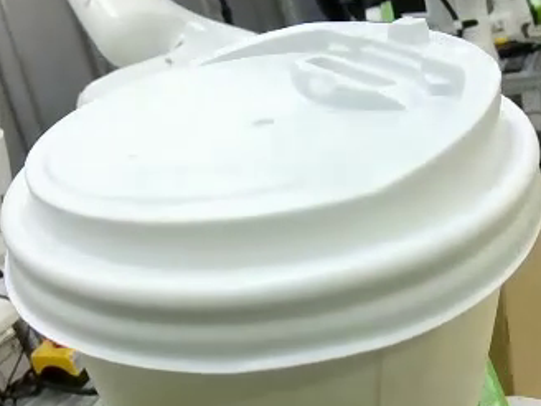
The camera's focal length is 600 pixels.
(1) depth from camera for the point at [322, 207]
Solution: 61 millimeters
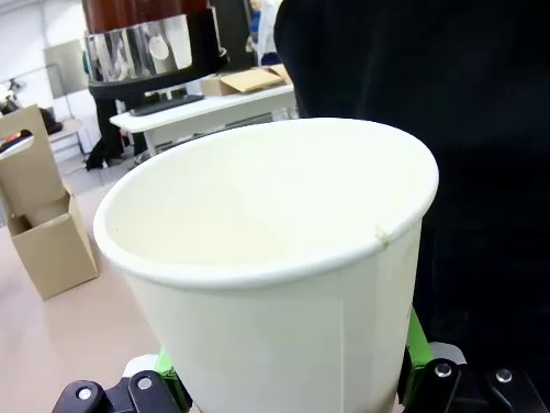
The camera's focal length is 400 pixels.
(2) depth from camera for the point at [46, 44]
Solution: 5058 millimeters
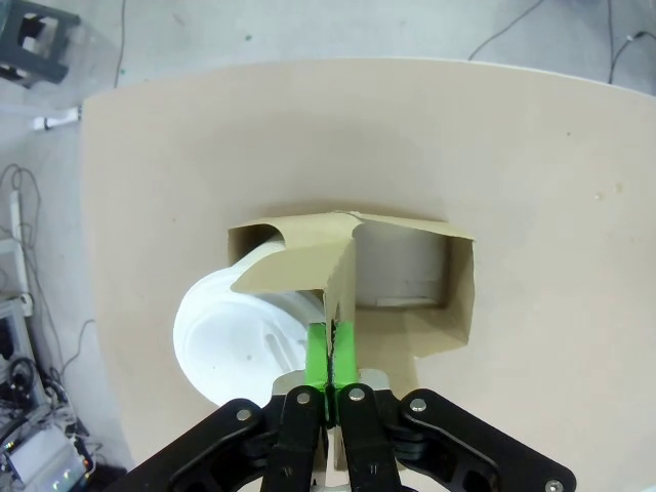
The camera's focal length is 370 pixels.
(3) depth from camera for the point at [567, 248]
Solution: 323 millimeters
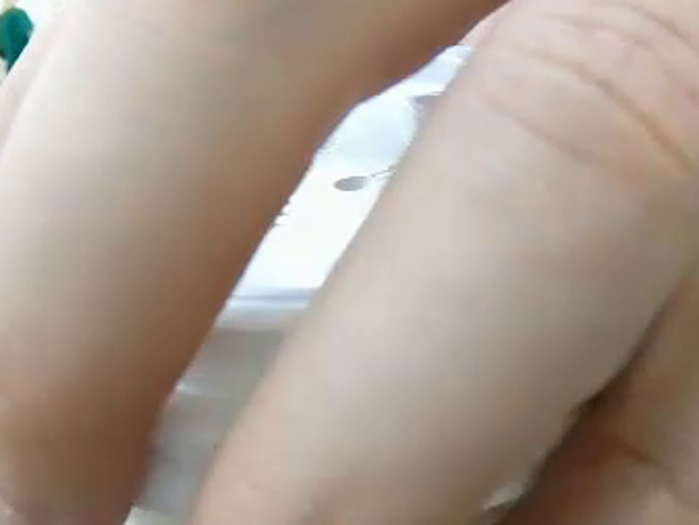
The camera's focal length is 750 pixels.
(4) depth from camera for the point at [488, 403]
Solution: 51 millimeters
